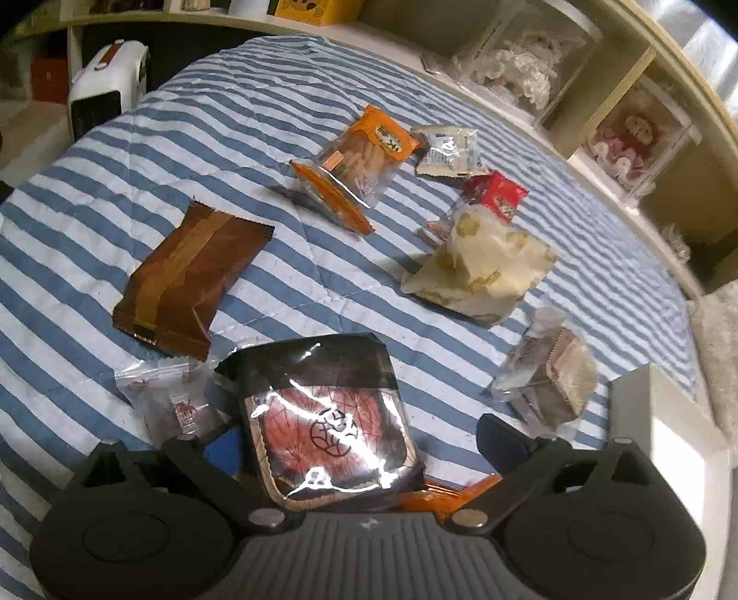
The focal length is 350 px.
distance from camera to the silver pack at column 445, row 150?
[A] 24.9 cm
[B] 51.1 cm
[A]
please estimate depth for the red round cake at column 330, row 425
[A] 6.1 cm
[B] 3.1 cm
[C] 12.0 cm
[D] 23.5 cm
[C]
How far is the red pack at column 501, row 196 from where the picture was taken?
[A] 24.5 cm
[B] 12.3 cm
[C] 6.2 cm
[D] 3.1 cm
[A]
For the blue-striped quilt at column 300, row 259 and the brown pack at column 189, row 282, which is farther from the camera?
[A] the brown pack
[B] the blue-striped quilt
[B]
